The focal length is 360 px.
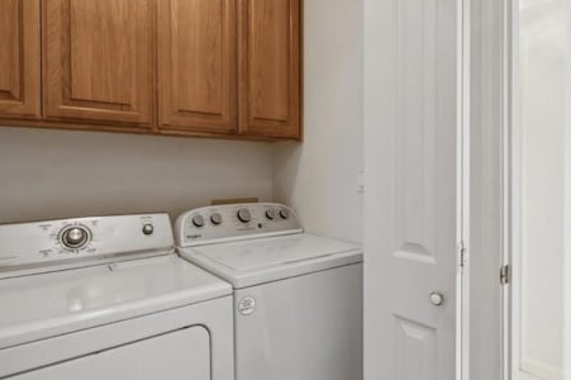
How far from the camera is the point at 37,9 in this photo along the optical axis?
1.20 meters

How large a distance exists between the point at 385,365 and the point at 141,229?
107cm

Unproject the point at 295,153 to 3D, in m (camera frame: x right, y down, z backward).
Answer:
(0.06, -0.21, -2.02)

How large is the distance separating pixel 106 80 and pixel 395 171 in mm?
1114

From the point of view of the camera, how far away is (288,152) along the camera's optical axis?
208cm

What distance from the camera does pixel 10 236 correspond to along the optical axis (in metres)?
1.25

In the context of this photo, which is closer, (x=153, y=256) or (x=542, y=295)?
(x=153, y=256)

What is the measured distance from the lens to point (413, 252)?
1061mm

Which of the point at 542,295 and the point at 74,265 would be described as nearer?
the point at 74,265

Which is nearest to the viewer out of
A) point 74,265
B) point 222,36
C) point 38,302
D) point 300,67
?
point 38,302

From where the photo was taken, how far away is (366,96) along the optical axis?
1176 millimetres

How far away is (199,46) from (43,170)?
0.86 metres

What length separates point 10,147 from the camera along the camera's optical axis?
1454mm

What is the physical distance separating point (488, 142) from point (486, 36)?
331mm

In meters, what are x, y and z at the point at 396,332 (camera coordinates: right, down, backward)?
(0.35, 0.44, -1.12)

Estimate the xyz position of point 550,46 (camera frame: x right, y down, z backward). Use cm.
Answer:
(150, -82, -201)

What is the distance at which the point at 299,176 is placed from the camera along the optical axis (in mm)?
1996

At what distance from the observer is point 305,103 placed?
75.6 inches

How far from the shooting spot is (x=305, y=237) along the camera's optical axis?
6.05 ft

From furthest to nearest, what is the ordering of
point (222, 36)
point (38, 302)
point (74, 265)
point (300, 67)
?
point (300, 67) > point (222, 36) > point (74, 265) > point (38, 302)

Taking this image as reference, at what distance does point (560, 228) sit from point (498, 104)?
53.8 inches

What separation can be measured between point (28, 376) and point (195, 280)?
0.46 meters

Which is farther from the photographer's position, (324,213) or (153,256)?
(324,213)
